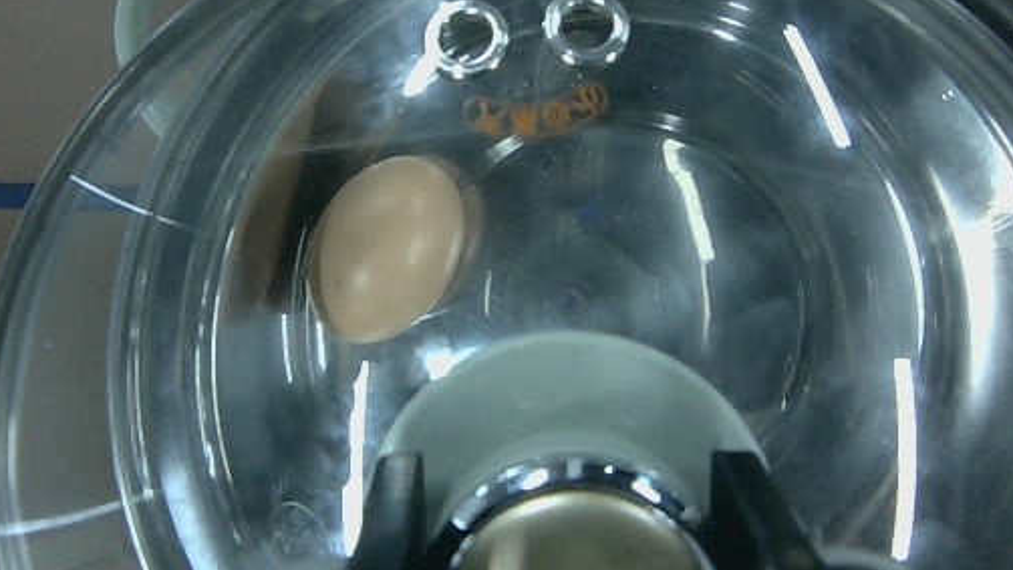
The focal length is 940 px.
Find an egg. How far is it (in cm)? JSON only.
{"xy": [391, 232], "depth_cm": 26.0}
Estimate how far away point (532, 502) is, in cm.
13.6
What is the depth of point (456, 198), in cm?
26.4
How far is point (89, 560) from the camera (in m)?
0.20
